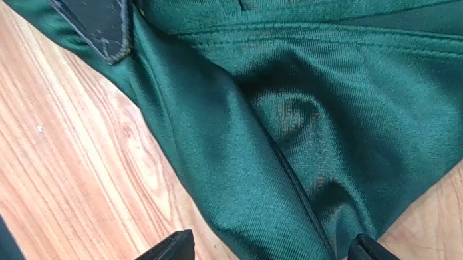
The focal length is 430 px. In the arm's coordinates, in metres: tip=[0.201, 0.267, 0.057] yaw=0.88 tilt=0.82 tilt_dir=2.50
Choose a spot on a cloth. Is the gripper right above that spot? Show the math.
Cloth: at (320, 73)
Where the gripper would land: (271, 234)
Gap right in the image ~ 0.020 m
Gap up in the image ~ 0.063 m
Image right, in the arm's axes = (cos(yaw), sin(yaw)) = (cos(0.88), sin(0.88)) = (0.637, 0.771)
Image up, in the arm's axes = (-sin(yaw), cos(yaw)) = (-0.771, 0.637)
Move = gap right * image right + gap up * image up = 0.020 * (0.637, 0.771) + 0.063 * (-0.771, 0.637) = (-0.036, 0.056) m
New position = tip + move = (0.201, 0.267) + (-0.036, 0.056) = (0.165, 0.323) m
Length of the move = sqrt((-0.036)**2 + 0.056**2) = 0.067 m
Lined up (within 0.02 m)? 0.067 >= 0.02, so no
